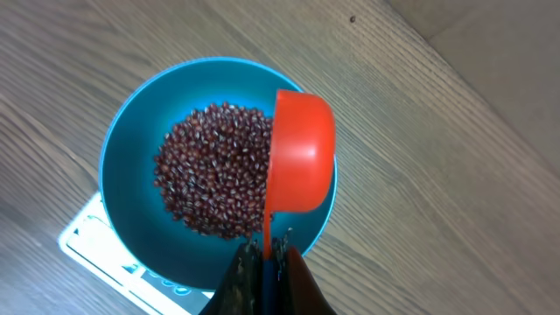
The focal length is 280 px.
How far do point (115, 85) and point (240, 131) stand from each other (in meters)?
0.145

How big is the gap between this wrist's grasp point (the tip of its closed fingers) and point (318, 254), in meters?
0.234

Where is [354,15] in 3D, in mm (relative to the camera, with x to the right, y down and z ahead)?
(92, -169, 338)

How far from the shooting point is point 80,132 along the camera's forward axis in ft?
0.917

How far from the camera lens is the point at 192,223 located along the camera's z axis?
249 mm

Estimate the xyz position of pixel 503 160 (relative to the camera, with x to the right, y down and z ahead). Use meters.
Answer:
(0.289, 0.006, 0.360)

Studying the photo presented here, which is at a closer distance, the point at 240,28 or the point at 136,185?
the point at 136,185

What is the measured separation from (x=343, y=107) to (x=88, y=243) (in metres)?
0.294

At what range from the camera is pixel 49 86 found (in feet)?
0.909

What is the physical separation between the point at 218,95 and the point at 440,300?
0.342 meters

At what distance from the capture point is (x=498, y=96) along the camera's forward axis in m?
0.358

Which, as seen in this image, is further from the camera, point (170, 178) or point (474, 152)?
point (474, 152)

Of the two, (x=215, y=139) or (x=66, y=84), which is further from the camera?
(x=66, y=84)

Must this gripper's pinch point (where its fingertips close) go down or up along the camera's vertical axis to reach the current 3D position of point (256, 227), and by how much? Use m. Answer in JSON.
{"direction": "down", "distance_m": 0.029}

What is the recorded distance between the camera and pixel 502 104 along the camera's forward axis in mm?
361

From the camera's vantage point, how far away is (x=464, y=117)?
1.162ft

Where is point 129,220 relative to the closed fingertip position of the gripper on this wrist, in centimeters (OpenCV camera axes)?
(-10.7, 1.2, 10.8)

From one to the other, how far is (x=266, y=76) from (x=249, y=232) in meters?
0.136

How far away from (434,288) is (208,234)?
0.897 feet

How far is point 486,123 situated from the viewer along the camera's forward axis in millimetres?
359

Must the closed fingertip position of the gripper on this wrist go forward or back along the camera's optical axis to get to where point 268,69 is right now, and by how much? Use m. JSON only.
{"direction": "forward", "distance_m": 0.116}

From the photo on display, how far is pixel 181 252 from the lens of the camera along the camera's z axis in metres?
0.225

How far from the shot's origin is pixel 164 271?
194 mm

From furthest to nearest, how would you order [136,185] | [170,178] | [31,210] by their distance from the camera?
1. [31,210]
2. [170,178]
3. [136,185]

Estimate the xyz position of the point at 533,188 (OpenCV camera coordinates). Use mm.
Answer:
(332, 42, 365)

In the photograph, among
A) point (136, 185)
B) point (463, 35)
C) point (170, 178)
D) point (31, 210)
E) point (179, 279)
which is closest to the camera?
point (179, 279)

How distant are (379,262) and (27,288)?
35.5 cm
